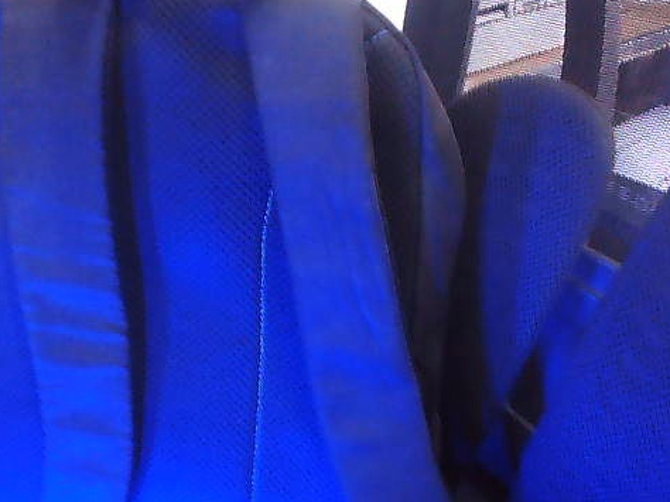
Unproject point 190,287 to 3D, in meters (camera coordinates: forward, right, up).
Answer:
(0.370, -0.084, -0.021)

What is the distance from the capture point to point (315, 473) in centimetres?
39.2

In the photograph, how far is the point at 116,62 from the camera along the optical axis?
0.339 meters

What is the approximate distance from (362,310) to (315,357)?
0.131 feet

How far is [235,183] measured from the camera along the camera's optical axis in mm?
350

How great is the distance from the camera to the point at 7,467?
0.411m

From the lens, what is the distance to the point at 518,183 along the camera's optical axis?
0.370 metres

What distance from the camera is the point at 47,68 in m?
0.335

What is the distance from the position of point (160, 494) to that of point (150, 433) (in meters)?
0.045

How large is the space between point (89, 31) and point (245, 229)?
5.05 inches

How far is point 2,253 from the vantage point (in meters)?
0.379

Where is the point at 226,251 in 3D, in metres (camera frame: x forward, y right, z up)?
(0.361, -0.061, 0.000)

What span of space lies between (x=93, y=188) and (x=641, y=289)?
11.21 inches

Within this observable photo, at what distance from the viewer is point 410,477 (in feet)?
1.238

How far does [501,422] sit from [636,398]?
0.473ft

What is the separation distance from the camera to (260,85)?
1.056 ft

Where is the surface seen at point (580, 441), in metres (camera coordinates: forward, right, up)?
(0.359, 0.136, -0.106)

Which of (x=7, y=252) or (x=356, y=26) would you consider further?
(x=7, y=252)

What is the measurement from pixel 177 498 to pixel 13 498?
0.362 feet

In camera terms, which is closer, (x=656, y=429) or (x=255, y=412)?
(x=656, y=429)
